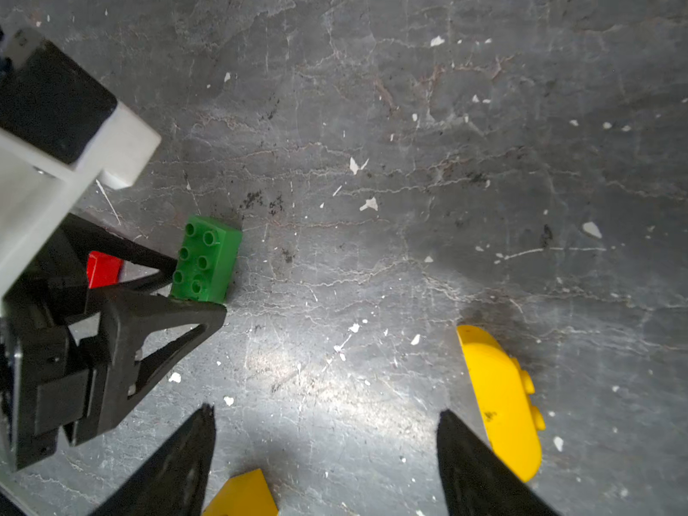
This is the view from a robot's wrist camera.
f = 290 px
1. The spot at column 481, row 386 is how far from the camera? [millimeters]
137mm.
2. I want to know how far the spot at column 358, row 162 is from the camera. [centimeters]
17.8cm.
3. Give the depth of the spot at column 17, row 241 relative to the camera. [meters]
0.101m.
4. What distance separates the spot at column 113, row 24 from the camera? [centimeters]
22.3cm.
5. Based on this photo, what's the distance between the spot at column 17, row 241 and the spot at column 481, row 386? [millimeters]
199mm.
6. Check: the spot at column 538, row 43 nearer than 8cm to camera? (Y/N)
N.
